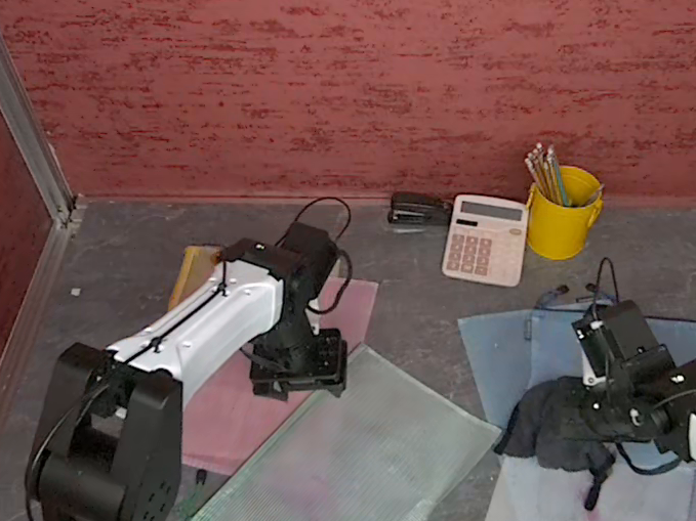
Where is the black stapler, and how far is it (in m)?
(407, 212), 1.205 m
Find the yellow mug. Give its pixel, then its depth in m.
(558, 228), 1.123 m
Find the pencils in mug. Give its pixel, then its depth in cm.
(543, 165), 105.6 cm
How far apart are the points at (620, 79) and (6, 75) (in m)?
0.877
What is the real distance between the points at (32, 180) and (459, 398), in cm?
75.9
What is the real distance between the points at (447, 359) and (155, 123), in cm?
57.2
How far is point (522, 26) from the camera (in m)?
1.002
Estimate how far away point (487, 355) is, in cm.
105.1
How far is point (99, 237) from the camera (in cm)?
118.6
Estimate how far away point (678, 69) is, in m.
1.057
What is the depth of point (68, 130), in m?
1.162
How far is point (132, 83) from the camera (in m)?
1.089
